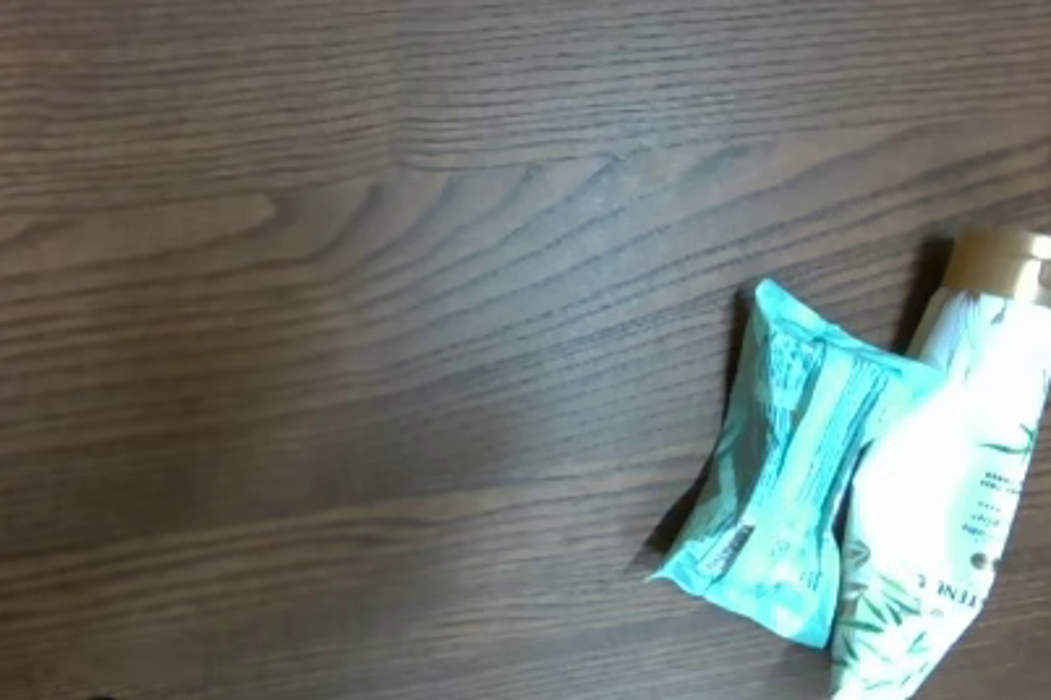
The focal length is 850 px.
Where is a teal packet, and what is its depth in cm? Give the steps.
Location: (819, 393)
Edges: (729, 611), (847, 334)
Span in pixels = sqrt((847 - 729)**2 + (611 - 334)**2) = 301 px
True span ~ 11.9 cm
Depth = focal length * true span / span in pixels = 850 * 11.9 / 301 = 33.6 cm
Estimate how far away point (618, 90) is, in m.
0.332
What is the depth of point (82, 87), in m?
0.304
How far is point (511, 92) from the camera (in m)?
0.326
